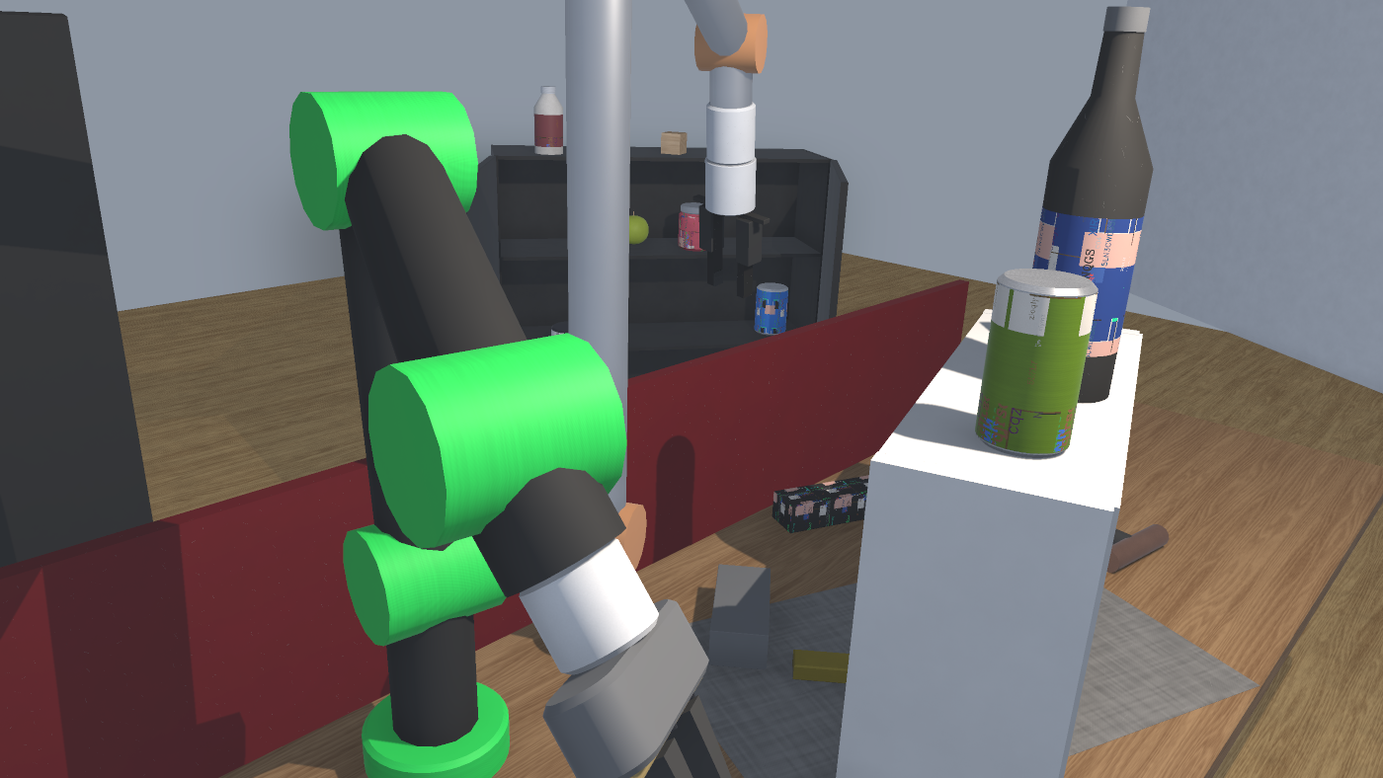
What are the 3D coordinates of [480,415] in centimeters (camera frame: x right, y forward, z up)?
(-9.2, 42.7, -1.1)

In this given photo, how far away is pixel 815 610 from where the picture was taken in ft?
3.31

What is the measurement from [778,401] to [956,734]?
79.6cm

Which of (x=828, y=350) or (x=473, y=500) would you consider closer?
(x=473, y=500)

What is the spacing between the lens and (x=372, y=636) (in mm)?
710

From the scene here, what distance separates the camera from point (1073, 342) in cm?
65.2

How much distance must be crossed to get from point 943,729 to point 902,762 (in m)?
0.05

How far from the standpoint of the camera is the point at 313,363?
3.87m

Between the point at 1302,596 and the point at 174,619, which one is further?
the point at 1302,596

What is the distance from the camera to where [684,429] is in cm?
131.4

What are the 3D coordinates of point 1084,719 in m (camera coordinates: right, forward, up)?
(0.347, 0.860, -0.292)

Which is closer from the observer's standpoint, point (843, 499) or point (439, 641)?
point (439, 641)

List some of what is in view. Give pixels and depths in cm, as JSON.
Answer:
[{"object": "can", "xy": [1034, 361], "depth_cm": 65.7}, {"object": "block", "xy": [740, 617], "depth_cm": 92.3}]

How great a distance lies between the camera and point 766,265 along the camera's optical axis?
2361mm

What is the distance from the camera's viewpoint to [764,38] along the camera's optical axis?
114.2cm

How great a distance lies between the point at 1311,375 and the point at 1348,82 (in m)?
1.24

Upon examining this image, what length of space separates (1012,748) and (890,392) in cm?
105.8

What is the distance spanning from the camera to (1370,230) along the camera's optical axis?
4039 mm
